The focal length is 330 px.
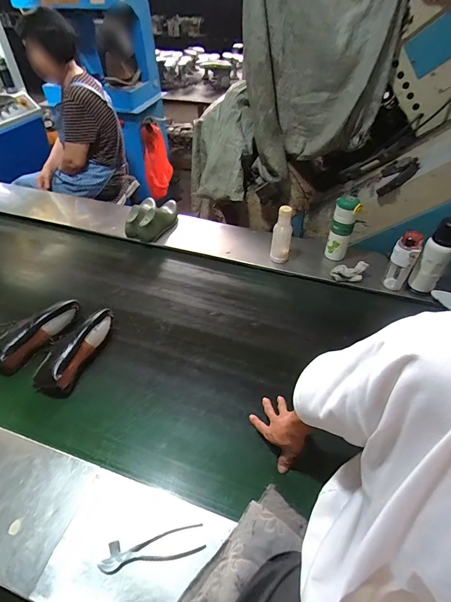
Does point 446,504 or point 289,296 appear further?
point 289,296

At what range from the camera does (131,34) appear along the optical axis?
1995 millimetres

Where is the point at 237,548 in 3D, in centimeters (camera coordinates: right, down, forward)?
(2.1, 42.4, 57.2)

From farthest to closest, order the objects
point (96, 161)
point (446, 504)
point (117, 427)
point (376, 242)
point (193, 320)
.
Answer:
point (96, 161)
point (376, 242)
point (193, 320)
point (117, 427)
point (446, 504)

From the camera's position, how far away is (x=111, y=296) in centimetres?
113.7

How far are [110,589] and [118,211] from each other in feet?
4.50

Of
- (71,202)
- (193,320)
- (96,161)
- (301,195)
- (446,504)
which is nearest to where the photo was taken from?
(446,504)

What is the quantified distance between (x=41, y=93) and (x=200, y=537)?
274.5 cm

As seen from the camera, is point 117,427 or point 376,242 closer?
point 117,427

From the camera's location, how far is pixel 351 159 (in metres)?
1.74

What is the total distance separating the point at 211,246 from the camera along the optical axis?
1.27m

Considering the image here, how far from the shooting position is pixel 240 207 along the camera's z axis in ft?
5.13

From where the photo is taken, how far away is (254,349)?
98.6 cm

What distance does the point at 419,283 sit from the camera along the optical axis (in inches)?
42.63

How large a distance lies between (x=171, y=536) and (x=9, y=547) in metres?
0.30

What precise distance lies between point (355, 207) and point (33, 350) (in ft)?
3.53

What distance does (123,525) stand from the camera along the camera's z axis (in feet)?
2.09

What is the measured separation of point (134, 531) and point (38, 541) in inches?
7.11

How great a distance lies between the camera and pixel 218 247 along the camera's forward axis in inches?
49.91

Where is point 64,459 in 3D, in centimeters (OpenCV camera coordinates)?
(-35.0, 34.4, 72.7)

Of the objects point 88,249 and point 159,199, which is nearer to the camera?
point 88,249

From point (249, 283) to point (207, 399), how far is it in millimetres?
481

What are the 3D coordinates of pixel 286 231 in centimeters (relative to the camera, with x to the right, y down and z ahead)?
(20.9, -23.5, 113.5)
